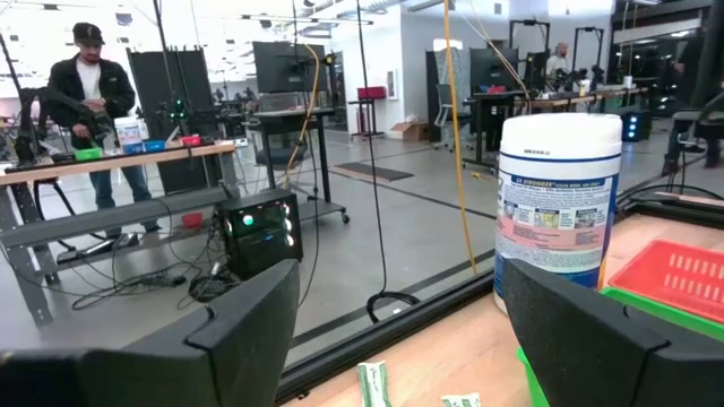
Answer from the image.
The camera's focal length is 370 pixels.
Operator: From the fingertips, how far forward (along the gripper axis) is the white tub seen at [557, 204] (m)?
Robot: 0.201m
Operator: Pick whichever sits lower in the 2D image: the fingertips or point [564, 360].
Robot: point [564, 360]
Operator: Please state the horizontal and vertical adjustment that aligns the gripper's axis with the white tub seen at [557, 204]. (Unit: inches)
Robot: 6.1in right, 1.9in down
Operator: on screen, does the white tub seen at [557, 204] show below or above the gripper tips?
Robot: above
